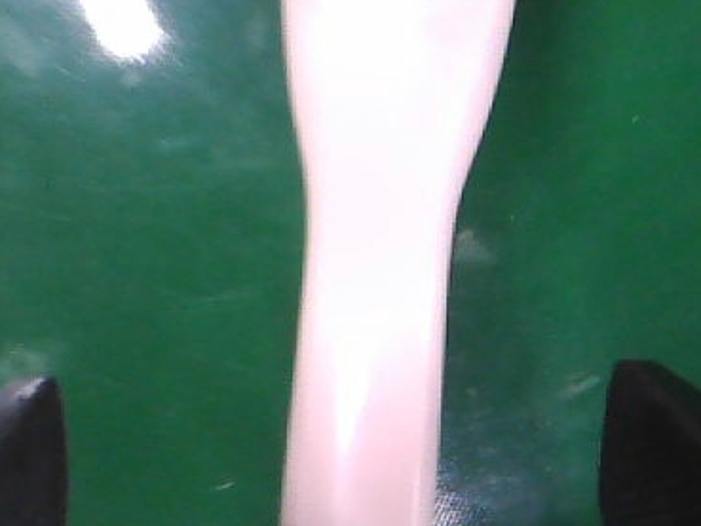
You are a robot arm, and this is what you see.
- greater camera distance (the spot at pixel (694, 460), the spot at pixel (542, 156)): the spot at pixel (542, 156)
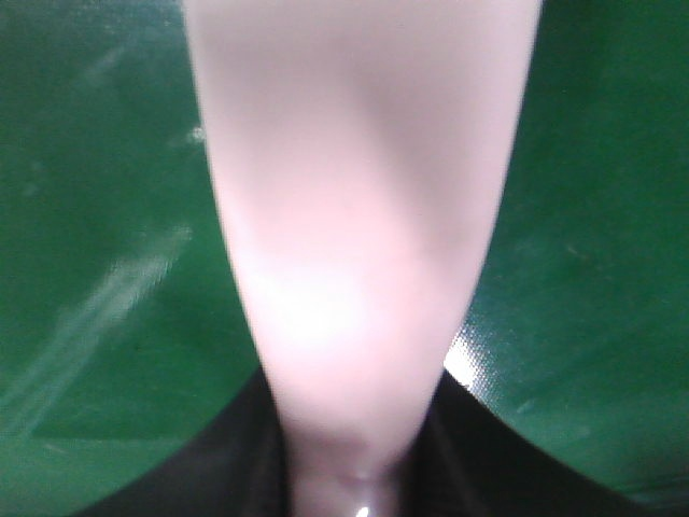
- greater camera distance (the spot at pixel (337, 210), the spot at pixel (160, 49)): the spot at pixel (160, 49)
